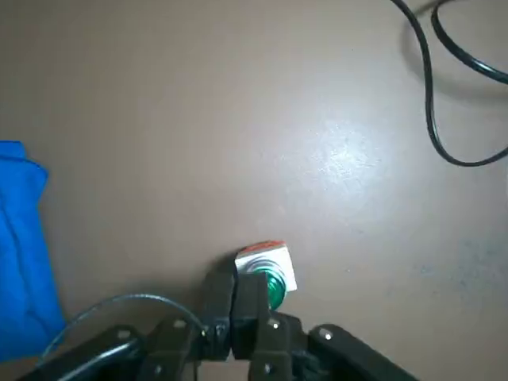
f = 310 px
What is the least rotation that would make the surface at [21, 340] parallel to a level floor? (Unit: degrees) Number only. 24
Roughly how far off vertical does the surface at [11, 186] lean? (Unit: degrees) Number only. 49
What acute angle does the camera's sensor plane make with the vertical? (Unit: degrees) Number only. 86
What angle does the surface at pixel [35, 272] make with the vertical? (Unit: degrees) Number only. 18
